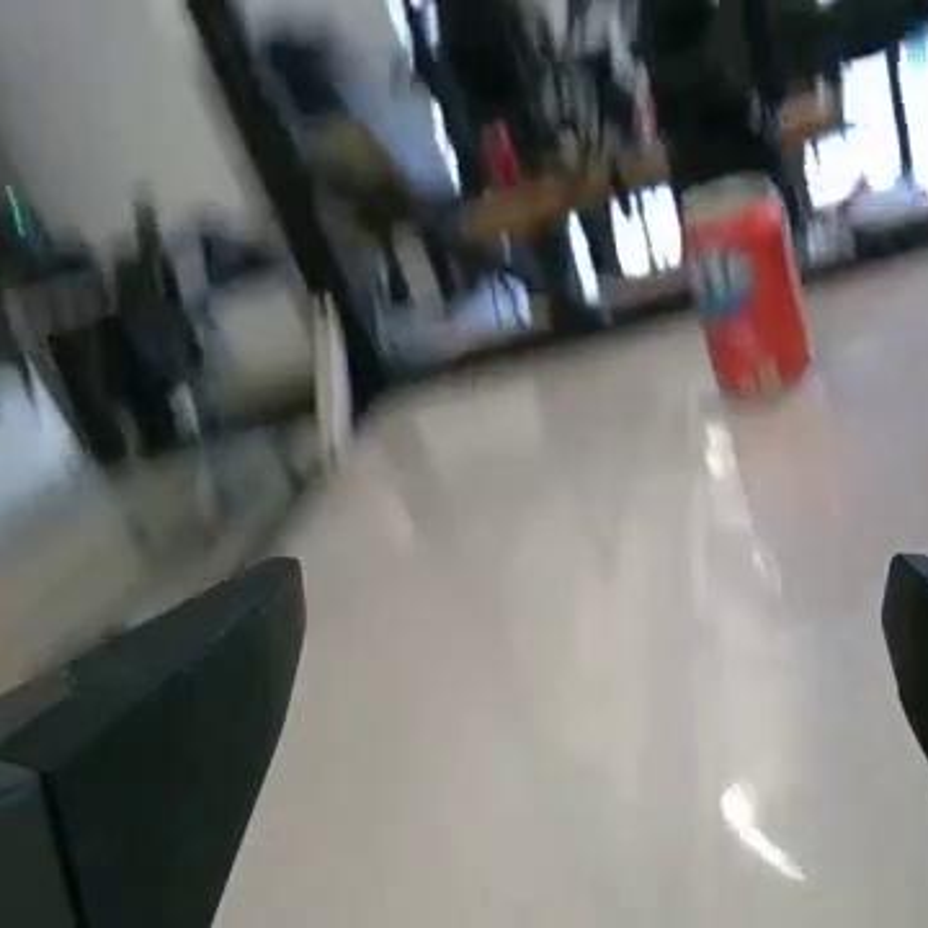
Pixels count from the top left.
The up/down move of the end effector in its own frame that lines it up with the red canned beverage at 735,233 is 0.4 in up.
The lateral correction needed for the red canned beverage at 735,233 is to the right.
Measured along the approach axis, the fingertips are short of the red canned beverage at 735,233 by 16.6 in.
